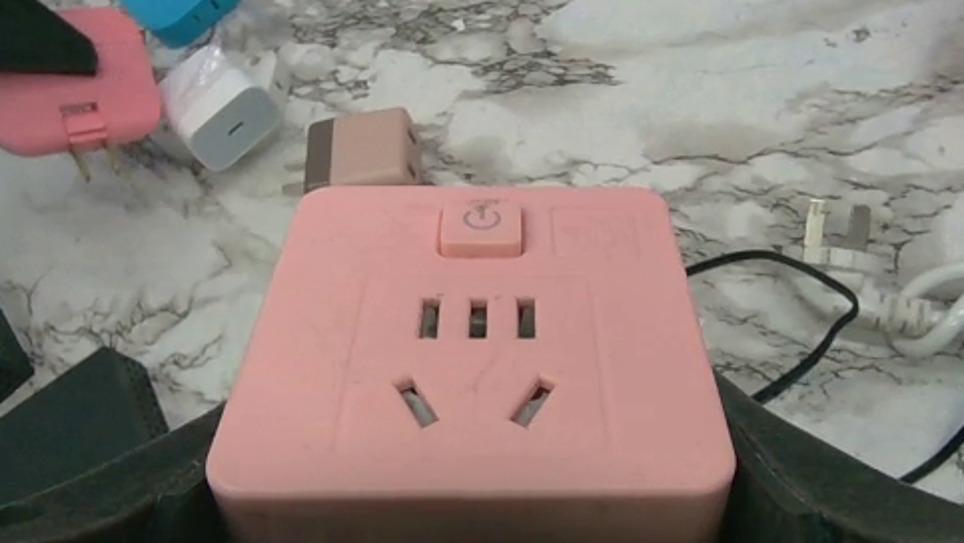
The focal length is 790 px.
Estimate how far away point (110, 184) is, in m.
0.398
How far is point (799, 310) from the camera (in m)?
0.282
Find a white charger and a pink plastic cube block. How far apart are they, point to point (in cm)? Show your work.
White charger: at (218, 110), depth ≈ 33.8 cm
Pink plastic cube block: at (472, 462), depth ≈ 8.5 cm
Offset across the image ≈ 15.8 cm
Depth offset = 33.8 - 8.5 = 25.3 cm
Total distance = √(offset across the image² + depth offset²) = √(15.8² + 25.3²) = 29.8 cm
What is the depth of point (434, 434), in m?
0.088
